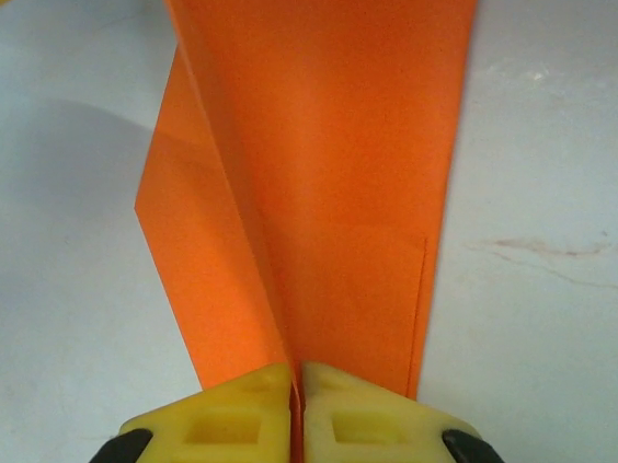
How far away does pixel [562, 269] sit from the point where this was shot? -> about 0.080 m
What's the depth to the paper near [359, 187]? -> about 0.102 m
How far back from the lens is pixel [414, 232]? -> about 0.094 m
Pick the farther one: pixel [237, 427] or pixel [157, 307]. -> pixel [157, 307]
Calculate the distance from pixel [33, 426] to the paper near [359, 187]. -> about 0.135 m
